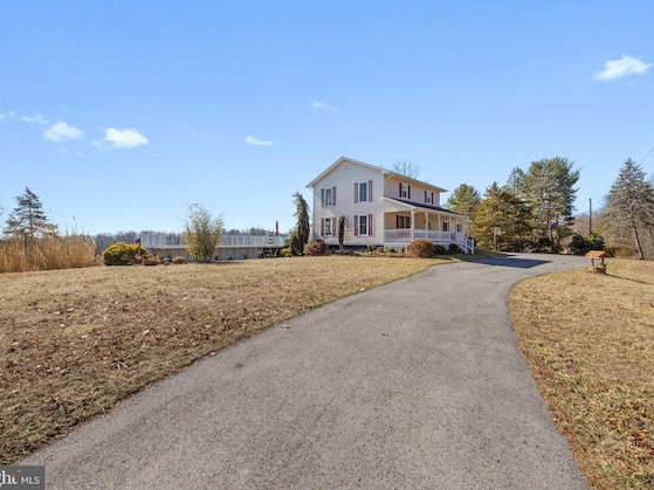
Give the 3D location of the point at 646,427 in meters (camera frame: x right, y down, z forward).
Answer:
(2.89, 1.65, 2.70)

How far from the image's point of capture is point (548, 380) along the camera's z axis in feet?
12.0

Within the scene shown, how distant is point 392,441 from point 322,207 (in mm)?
25425

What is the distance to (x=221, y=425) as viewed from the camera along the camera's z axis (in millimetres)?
2823

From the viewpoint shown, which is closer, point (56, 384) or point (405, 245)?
point (56, 384)

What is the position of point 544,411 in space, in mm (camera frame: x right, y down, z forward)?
(2190, 1668, 3032)

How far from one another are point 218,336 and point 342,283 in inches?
207

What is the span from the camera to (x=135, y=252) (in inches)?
684

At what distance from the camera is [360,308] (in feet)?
22.5

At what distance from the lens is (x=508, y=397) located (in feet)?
10.7

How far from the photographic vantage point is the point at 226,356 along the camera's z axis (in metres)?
4.38

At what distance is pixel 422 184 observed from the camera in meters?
27.8

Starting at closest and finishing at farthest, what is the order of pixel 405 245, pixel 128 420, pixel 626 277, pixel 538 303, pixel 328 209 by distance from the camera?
pixel 128 420
pixel 538 303
pixel 626 277
pixel 405 245
pixel 328 209

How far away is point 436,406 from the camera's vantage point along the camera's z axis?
3075 millimetres

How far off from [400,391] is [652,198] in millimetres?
35122

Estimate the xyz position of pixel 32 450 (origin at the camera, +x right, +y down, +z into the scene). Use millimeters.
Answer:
(-2308, 1617, 2530)

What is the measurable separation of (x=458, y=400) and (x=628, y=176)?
35911 millimetres

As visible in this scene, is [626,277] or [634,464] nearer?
[634,464]

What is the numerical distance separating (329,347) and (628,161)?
121 feet

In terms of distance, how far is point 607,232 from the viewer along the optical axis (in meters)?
28.7

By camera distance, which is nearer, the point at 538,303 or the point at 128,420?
the point at 128,420

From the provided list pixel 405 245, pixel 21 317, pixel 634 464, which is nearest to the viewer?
pixel 634 464

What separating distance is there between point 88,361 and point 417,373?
13.6 feet
